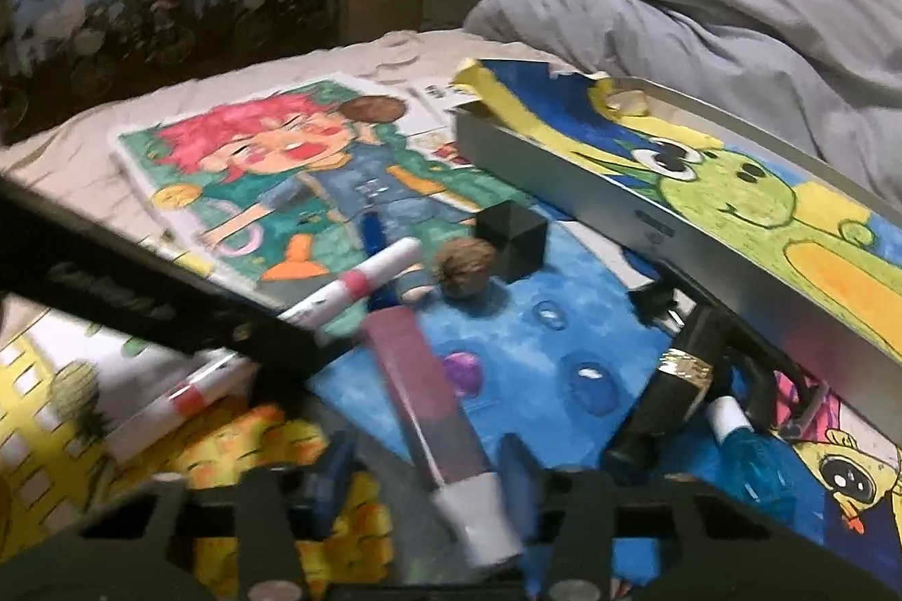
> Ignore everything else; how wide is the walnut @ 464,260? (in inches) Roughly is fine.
1 inch.
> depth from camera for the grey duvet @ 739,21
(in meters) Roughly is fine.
0.40 meters.
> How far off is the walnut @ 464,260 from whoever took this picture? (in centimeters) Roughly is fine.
26 centimeters.
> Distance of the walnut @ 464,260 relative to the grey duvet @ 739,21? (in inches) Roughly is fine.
19 inches.
